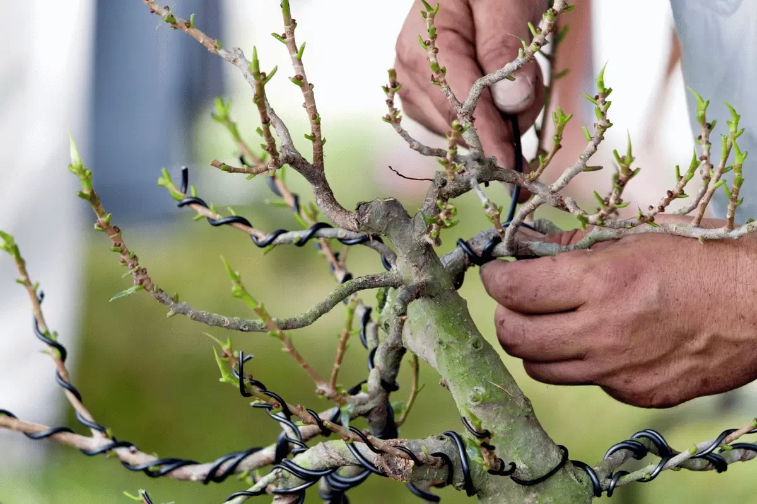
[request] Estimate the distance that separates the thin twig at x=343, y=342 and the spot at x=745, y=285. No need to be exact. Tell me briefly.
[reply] They're about 6 inches apart.
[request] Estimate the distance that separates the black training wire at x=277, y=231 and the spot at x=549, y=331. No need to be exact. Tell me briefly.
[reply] They're about 4 inches apart.
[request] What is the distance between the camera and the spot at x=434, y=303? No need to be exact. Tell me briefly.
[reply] Somewhere near 13 inches.
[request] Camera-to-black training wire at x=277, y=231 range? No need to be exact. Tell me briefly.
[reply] About 14 inches from the camera.
